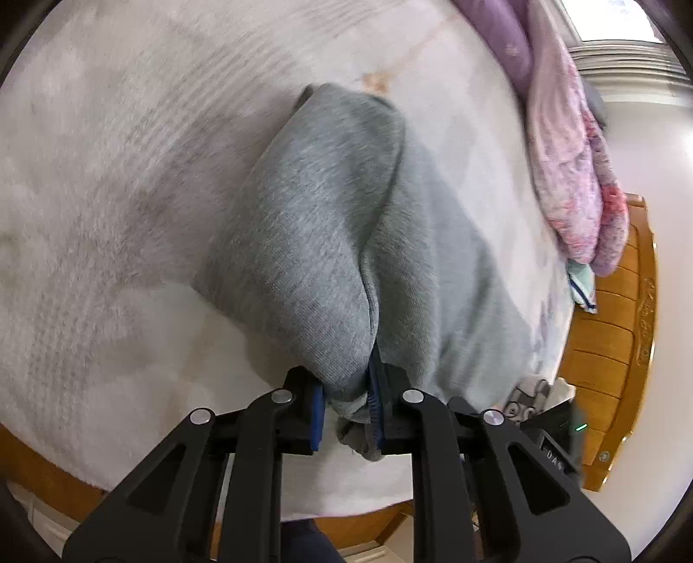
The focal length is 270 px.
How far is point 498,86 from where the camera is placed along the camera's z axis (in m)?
0.39

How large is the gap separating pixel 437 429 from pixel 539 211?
717 mm

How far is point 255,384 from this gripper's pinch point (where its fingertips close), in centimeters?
9.3

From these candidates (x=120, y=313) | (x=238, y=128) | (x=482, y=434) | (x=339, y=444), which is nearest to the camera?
(x=482, y=434)

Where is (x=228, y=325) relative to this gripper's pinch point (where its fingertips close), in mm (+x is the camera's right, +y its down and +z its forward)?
(-79, -4, 33)

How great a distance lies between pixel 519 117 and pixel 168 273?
72.3cm

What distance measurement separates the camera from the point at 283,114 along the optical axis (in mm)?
165

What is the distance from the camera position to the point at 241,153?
155 mm

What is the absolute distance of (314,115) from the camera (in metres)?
0.13

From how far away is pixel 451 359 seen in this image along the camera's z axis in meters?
0.25

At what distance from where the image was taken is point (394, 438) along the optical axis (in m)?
0.07

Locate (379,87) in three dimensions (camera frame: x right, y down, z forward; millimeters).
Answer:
(32, -189, 213)

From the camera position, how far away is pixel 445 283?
229 mm

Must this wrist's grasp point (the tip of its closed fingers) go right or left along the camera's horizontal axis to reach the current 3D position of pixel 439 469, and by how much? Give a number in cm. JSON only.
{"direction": "right", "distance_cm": 2.2}

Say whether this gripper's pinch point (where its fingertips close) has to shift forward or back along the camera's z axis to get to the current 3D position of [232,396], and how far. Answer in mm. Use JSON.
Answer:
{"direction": "forward", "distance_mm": 38}

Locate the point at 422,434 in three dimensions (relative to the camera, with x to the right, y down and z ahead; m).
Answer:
(0.021, 0.042, 0.062)

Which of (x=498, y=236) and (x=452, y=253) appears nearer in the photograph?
(x=452, y=253)

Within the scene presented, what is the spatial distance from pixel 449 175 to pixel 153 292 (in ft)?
1.03

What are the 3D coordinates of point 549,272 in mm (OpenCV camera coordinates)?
(626, -20, 649)

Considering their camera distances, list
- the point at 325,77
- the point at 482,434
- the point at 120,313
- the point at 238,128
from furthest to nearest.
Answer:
1. the point at 325,77
2. the point at 238,128
3. the point at 120,313
4. the point at 482,434

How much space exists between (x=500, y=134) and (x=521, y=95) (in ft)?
0.85

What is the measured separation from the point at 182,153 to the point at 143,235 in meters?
0.06

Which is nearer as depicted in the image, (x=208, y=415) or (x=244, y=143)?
(x=208, y=415)

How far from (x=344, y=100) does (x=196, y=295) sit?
5.98 inches

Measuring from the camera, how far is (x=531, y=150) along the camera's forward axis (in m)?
0.47

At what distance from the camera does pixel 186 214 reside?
14.0 centimetres

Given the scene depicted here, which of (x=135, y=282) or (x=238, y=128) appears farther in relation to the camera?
(x=238, y=128)
